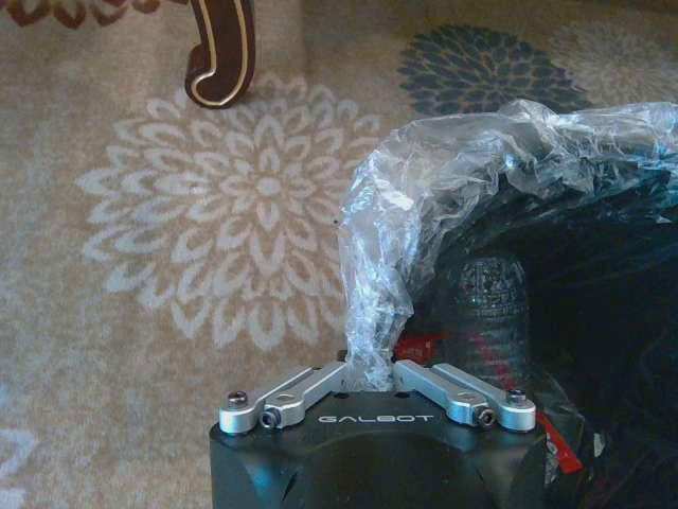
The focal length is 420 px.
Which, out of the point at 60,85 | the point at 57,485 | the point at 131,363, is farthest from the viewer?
the point at 60,85

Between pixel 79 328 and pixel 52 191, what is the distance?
185 millimetres

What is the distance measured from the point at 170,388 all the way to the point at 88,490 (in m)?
0.106

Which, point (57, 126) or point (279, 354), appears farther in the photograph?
point (57, 126)

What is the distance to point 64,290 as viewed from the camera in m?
0.451

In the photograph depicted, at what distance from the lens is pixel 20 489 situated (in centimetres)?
36.4

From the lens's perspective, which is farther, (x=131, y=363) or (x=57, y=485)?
(x=131, y=363)

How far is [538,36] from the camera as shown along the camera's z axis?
0.873 meters

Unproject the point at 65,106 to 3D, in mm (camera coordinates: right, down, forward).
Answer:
(-375, -211, 565)

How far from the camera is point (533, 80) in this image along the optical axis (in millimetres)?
797

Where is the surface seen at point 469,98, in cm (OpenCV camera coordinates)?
(22.9, -28.8, 73.6)

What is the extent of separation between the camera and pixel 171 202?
529mm

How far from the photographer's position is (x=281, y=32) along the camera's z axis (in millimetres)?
725

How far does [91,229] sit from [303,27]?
1.675 feet

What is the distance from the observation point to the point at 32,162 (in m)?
0.516

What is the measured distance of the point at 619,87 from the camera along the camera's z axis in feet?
2.751

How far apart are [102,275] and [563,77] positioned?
0.875 metres

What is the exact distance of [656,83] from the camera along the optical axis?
871 millimetres

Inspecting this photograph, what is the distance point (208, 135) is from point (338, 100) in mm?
216

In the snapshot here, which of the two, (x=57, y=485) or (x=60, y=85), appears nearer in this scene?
(x=57, y=485)

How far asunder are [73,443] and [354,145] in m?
0.501

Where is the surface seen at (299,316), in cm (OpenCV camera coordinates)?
(-4.8, 6.5, 49.0)

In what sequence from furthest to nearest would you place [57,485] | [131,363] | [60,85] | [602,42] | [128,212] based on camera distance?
[602,42], [60,85], [128,212], [131,363], [57,485]
